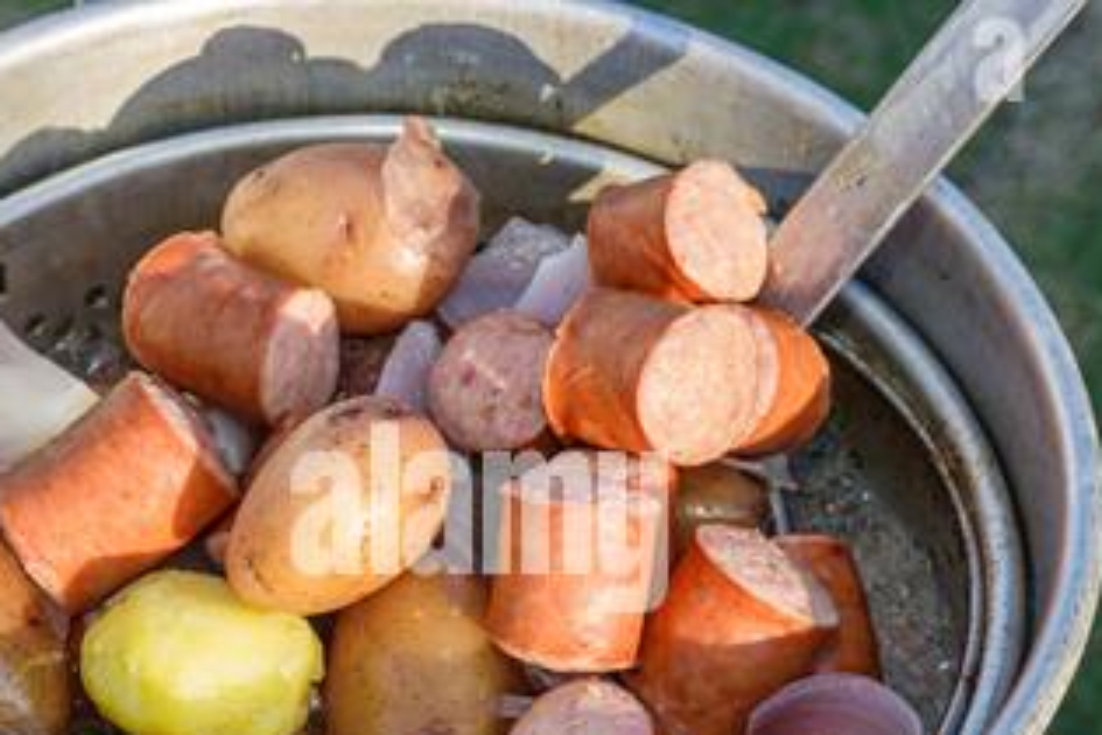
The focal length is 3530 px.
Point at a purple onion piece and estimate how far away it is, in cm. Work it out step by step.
Location: (837, 722)
Edge pixels: (753, 715), (921, 733)
Size in pixels = √((921 - 753)² + (733 - 715)²) = 169 px
True size ≈ 3.9 cm
Distance from the camera = focal length · true size / size in pixels = 3530 · 3.9 / 169 = 81.5 cm
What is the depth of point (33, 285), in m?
0.901
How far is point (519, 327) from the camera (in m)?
0.836
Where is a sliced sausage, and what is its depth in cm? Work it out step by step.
Location: (113, 495)
Edge pixels: (26, 565), (204, 421)
Size in pixels = √((204 - 26)² + (565 - 421)²) = 229 px
True size ≈ 5.3 cm
Distance from the camera = focal length · true size / size in pixels = 3530 · 5.3 / 229 = 81.7 cm
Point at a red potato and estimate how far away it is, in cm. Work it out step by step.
Location: (362, 225)
Edge pixels: (225, 215), (477, 232)
Size in pixels = √((477 - 225)² + (232 - 215)²) = 253 px
True size ≈ 6.1 cm
Distance from the camera = focal length · true size / size in pixels = 3530 · 6.1 / 253 = 85.1 cm
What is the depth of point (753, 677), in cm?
80.2
